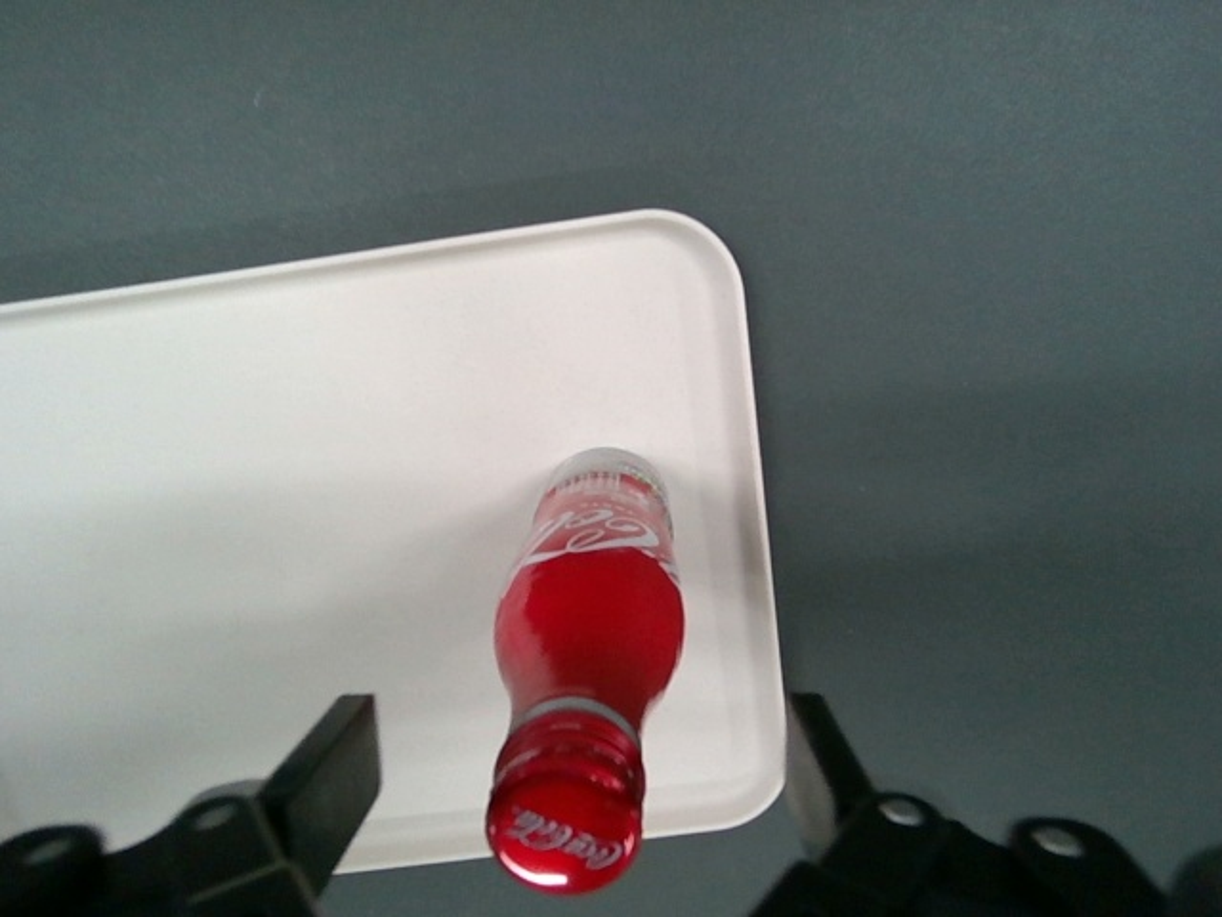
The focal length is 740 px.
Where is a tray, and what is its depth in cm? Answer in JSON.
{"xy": [273, 472], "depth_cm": 30.3}
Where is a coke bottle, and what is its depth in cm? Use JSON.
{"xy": [592, 606], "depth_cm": 17.9}
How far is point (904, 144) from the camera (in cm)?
27.9
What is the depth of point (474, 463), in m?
0.302
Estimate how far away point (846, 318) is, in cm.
29.3
